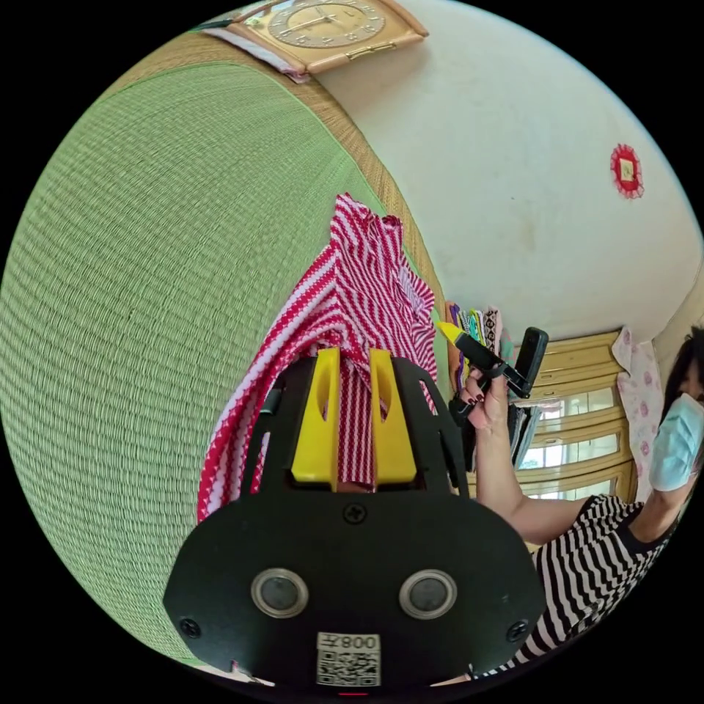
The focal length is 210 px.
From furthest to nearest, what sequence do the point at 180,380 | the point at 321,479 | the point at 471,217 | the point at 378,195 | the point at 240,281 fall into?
the point at 471,217, the point at 378,195, the point at 240,281, the point at 180,380, the point at 321,479

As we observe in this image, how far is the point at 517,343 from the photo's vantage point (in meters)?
1.37

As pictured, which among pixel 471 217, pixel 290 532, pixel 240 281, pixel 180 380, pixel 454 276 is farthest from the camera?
pixel 454 276

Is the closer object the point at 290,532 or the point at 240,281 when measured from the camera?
the point at 290,532

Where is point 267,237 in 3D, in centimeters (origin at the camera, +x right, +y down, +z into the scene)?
(-7.6, -10.5, 15.1)

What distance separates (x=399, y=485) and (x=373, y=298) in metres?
0.27

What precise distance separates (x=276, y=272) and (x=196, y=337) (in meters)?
0.09

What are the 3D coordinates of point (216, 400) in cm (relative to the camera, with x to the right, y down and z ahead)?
(-8.8, 2.6, 11.2)

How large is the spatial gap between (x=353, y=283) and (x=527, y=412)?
4.477 ft

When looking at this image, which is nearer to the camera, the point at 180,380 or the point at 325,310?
the point at 180,380

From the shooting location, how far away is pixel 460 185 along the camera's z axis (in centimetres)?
46.6

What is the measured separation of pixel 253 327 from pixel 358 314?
0.14 meters

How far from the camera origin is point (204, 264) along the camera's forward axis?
0.342 ft

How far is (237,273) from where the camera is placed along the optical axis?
0.13 m

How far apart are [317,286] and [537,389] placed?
1.71 metres

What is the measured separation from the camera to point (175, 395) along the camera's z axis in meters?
0.09

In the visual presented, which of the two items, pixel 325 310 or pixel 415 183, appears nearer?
pixel 325 310

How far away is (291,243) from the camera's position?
0.578 ft

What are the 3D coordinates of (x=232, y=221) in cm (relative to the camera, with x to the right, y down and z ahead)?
(-9.5, -10.6, 12.1)

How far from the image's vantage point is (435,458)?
6.6 centimetres

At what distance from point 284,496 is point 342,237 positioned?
272 mm

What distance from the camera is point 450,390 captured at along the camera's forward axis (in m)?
0.86

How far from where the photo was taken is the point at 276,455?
0.217 ft
